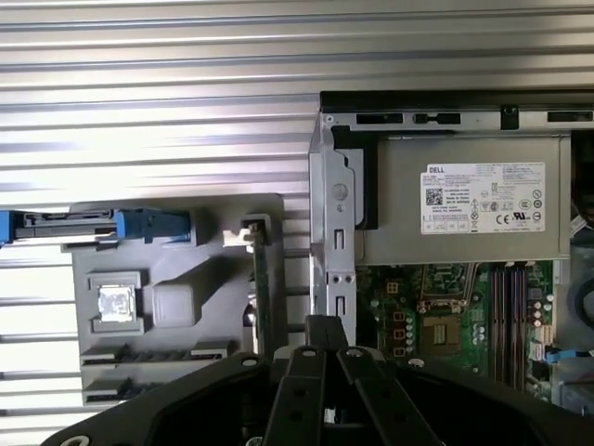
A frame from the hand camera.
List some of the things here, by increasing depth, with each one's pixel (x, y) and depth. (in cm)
- silver CPU chip: [116, 303], 36.0 cm
- green expansion card: [494, 321], 36.9 cm

